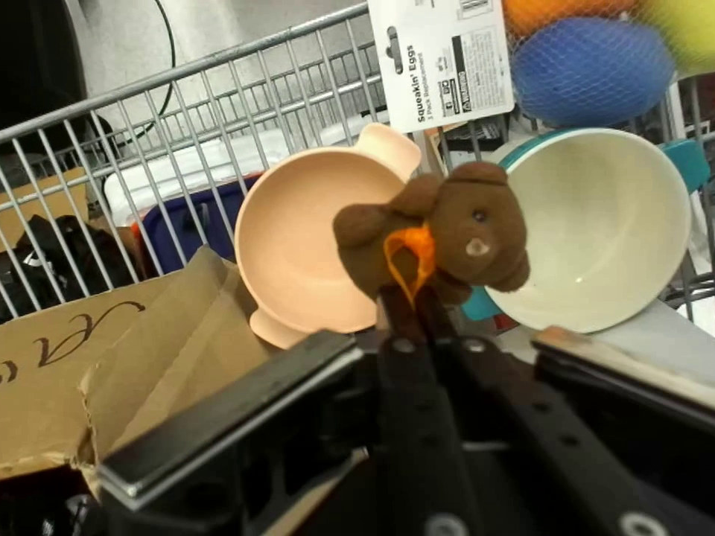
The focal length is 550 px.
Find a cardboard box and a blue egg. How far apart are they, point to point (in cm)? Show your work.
Cardboard box: at (24, 397), depth ≈ 26.1 cm
Blue egg: at (593, 64), depth ≈ 29.3 cm
Difference in the image plane ≈ 33.5 cm
Depth difference = 29.3 - 26.1 = 3.2 cm
Distance = sqrt(difference in the image plane^2 + depth difference^2) = sqrt(33.5^2 + 3.2^2) = 33.7 cm
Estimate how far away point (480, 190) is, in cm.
15.7
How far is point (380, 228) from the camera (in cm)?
16.5
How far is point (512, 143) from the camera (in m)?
0.350
